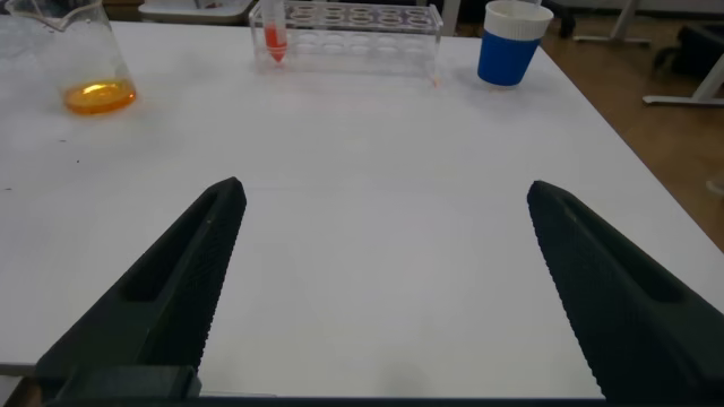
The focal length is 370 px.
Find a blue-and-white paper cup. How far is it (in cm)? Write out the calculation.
Location: (516, 20)
Opposite edges: (482, 39), (536, 47)
Span in the image = √((536 − 482)² + (47 − 39)²) = 55 px
Real span ≈ 6.6 cm
Distance from the camera = focal length × real span ÷ span in the image = 370 × 6.6 ÷ 55 = 44.4 cm
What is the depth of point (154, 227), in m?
0.29
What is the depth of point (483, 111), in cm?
44.7
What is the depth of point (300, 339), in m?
0.23
